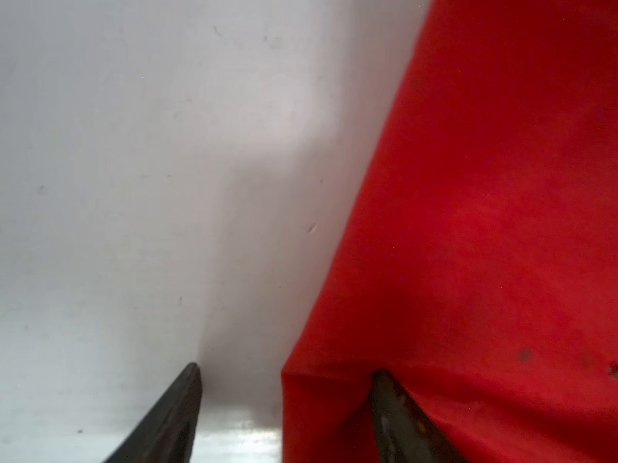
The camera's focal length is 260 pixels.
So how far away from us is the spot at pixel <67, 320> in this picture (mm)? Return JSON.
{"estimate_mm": 75}

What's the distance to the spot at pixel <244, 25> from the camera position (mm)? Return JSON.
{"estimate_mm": 78}

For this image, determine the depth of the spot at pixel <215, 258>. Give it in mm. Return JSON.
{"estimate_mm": 80}

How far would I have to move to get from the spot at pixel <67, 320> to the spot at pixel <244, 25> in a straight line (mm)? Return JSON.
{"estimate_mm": 103}

